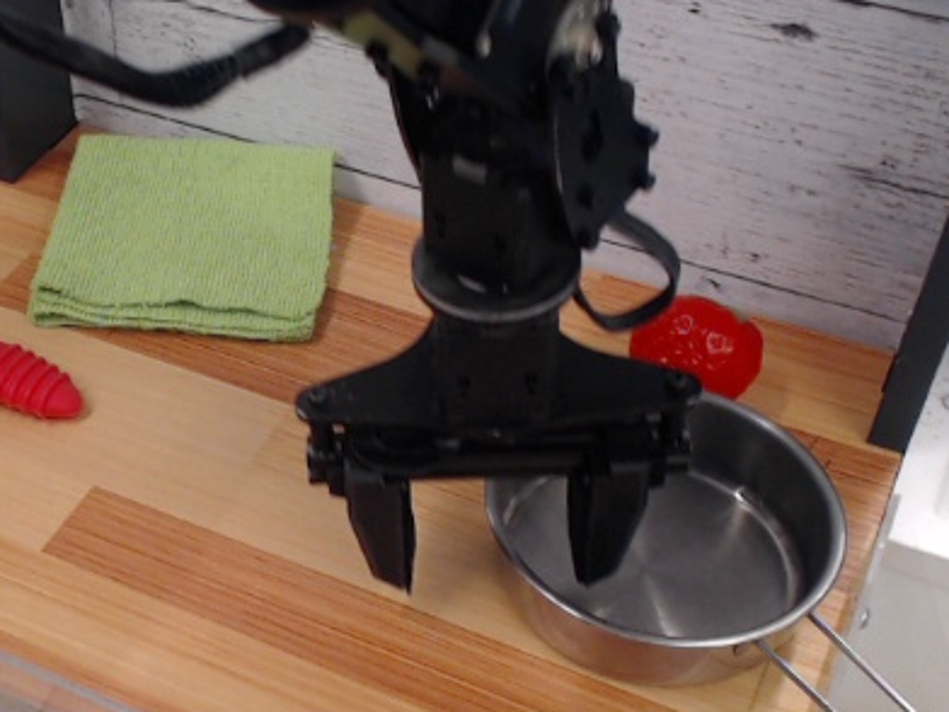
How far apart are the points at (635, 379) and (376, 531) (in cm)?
8.0
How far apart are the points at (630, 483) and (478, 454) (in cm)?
4.0
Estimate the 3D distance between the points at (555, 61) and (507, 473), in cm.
13.7
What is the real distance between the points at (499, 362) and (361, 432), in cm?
4.9
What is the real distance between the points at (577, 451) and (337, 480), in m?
0.064
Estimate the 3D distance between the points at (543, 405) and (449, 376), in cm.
2.6
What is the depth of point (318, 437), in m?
0.391
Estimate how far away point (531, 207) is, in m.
0.318
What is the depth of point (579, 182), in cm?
31.4
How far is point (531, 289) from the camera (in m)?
0.336
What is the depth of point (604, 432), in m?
0.390
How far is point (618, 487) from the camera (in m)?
0.383
